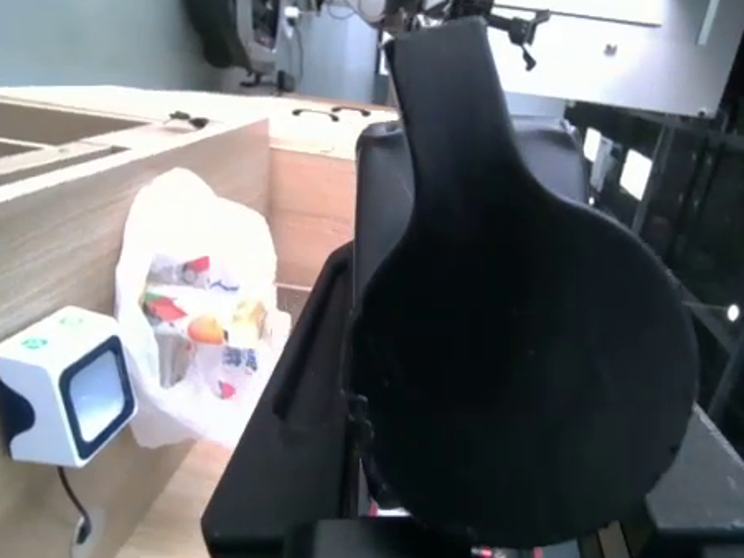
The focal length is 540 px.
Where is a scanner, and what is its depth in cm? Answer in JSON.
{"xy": [65, 405], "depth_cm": 43.9}
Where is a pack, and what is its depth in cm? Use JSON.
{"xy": [205, 327], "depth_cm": 61.2}
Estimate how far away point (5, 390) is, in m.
0.432
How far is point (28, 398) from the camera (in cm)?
43.2
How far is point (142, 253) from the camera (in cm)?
53.0
